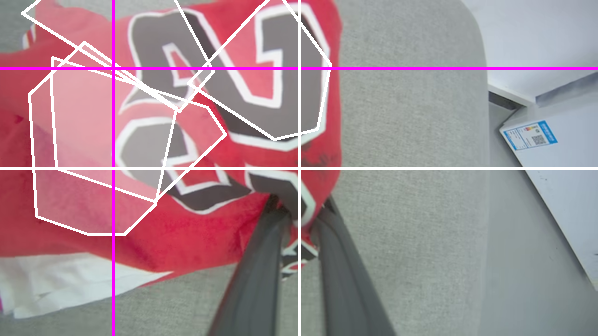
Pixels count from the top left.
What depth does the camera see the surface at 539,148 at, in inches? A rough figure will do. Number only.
24
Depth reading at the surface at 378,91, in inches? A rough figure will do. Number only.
8
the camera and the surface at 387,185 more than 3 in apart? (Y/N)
Y
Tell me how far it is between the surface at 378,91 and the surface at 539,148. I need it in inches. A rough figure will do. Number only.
29
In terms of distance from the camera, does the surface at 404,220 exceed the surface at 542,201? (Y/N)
N
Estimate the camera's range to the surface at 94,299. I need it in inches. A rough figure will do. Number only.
5
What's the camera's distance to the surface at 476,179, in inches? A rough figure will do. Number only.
8
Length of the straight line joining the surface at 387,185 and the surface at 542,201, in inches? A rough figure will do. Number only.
35
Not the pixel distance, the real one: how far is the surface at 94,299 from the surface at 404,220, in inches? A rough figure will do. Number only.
9
